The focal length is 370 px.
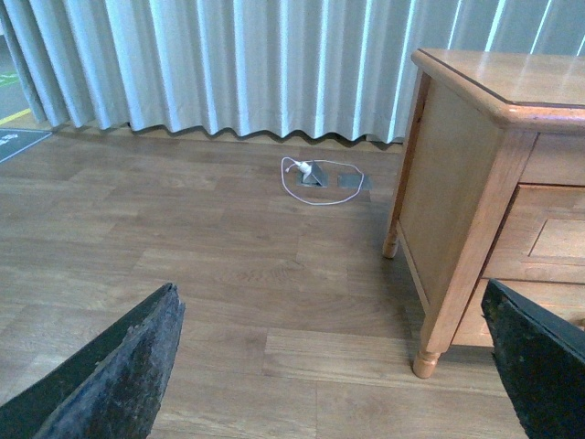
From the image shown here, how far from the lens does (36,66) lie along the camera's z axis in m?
1.467

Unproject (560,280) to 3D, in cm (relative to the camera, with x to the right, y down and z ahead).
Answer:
(38.9, 8.1, 52.2)

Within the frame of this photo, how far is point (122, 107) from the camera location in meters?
1.607

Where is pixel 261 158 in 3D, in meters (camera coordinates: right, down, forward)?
(-0.122, -0.267, 1.484)

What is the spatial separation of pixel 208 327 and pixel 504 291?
748mm

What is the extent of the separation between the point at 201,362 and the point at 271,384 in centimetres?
14.3

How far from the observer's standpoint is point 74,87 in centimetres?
154.8

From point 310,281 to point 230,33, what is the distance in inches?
40.86

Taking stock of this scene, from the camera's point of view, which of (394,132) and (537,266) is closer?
(537,266)

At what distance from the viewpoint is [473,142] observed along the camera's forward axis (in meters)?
0.477

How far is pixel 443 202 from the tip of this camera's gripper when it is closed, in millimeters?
534

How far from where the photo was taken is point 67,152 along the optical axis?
4.810 ft

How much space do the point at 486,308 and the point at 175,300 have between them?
83mm

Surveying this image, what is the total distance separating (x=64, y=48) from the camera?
146.0 cm

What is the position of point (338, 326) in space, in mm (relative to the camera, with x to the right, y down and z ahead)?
(101, 219, 787)

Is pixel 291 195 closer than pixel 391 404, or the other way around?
pixel 391 404

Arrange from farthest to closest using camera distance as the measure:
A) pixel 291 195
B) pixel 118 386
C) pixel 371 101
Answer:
pixel 371 101, pixel 291 195, pixel 118 386

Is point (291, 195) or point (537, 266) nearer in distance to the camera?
point (537, 266)

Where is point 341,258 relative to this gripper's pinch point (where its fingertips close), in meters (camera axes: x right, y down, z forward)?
(0.122, 0.072, 0.880)

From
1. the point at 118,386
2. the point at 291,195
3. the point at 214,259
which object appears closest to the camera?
the point at 118,386

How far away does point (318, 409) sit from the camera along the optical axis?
2.059 ft

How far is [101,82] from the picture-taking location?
5.023 feet

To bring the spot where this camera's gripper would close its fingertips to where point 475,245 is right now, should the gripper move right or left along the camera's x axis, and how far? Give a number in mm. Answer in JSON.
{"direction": "right", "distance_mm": 235}

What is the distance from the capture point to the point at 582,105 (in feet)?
1.246

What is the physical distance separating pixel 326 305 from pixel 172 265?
0.406 meters

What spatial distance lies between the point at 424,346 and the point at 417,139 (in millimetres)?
410

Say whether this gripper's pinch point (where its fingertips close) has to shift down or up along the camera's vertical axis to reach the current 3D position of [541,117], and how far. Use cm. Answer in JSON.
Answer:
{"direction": "up", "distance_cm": 13.0}
